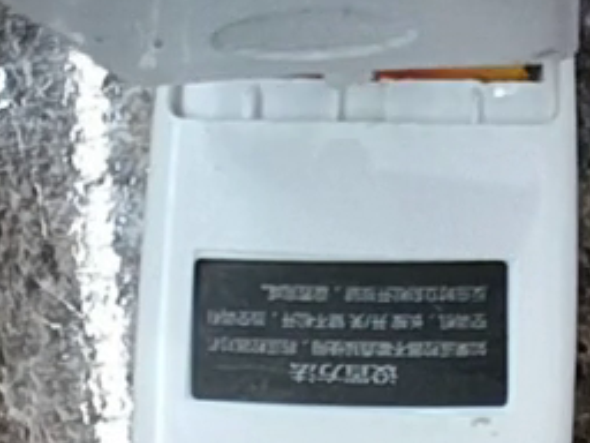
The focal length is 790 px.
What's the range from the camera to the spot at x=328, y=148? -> 3.7in
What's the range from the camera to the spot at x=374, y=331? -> 3.6in
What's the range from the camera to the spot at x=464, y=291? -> 3.5in
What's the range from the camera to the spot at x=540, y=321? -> 3.5in
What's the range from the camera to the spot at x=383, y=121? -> 3.7in
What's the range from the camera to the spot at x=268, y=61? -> 2.8in
